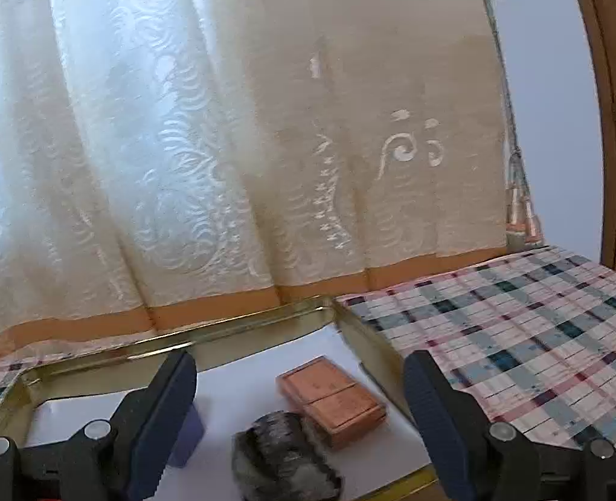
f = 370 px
Estimate the real-world distance between the plaid cloth near (x=595, y=355) and point (x=25, y=388). (Unit: m) No need to be exact. -> Looks like 0.48 metres.
distance from camera to the plaid cloth near (x=595, y=355) (m)? No need to be exact. -> The depth is 0.23 metres.
Please give distance of point (x=227, y=331) from the copper-coloured box near (x=333, y=400). (Unit: m) No need to be exact. -> ~0.12 metres
Which object has the greater depth, point (x=25, y=388) or point (x=80, y=260)? -> Looks like point (x=80, y=260).
i need the depth for the copper-coloured box near (x=333, y=400)
(Unit: m) No need to be exact. -> That's 0.22 metres.
Which is further off, point (x=349, y=475) or point (x=450, y=91)? -> The farther one is point (x=450, y=91).
